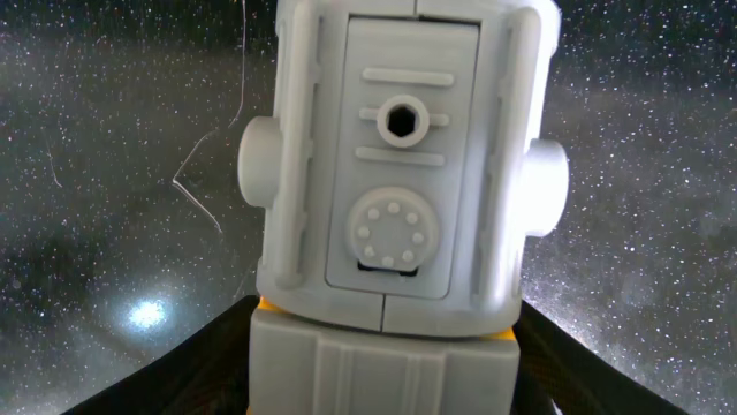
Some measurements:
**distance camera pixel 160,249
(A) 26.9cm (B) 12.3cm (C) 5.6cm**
(B)

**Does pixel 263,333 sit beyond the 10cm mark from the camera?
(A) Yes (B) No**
(B)

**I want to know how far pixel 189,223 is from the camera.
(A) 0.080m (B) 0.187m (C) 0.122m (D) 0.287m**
(C)

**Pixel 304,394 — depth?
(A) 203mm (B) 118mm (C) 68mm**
(C)

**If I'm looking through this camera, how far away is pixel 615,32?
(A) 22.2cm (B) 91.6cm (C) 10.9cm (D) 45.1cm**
(C)

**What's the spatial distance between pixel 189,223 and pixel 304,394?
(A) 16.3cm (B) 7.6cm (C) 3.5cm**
(B)

